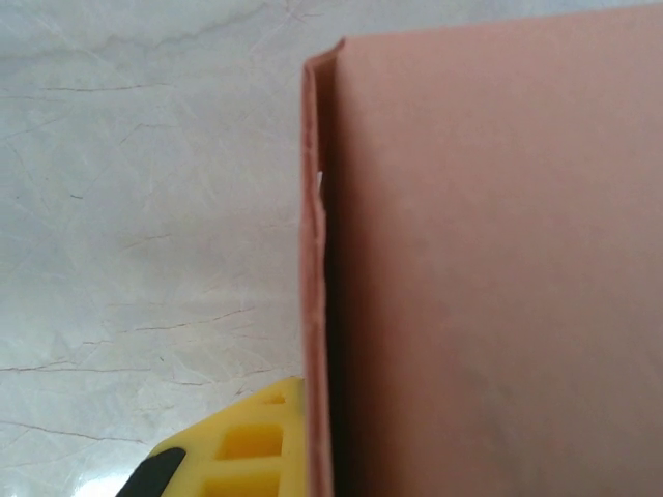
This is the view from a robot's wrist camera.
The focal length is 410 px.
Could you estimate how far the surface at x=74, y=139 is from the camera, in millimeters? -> 143 mm.
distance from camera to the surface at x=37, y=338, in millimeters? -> About 140 mm.
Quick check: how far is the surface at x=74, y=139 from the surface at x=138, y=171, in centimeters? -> roughly 2.3 cm
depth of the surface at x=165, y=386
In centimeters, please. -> The camera is 15.3 cm from the surface at x=165, y=386.
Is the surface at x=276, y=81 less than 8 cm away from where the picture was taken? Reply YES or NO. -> NO
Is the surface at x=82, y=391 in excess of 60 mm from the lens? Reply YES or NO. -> YES
